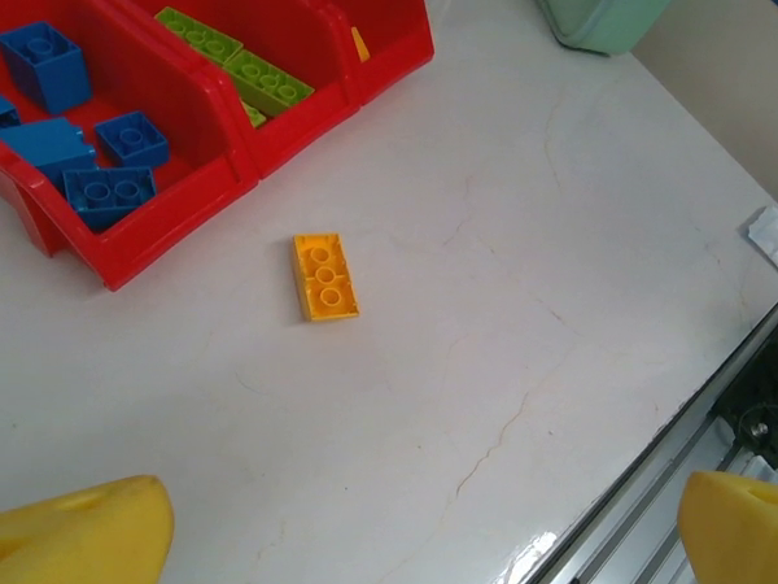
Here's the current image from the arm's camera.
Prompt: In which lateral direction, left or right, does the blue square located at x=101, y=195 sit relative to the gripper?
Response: Left.

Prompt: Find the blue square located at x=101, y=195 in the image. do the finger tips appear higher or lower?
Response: The finger tips are lower in the image.

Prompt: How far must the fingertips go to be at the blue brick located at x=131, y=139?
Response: 33.9 cm from the fingertips.

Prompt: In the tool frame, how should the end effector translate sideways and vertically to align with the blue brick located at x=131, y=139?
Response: Move 19.1 cm to the left and 2.9 cm up.

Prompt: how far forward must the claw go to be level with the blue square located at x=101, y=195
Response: Estimated 23.5 cm.

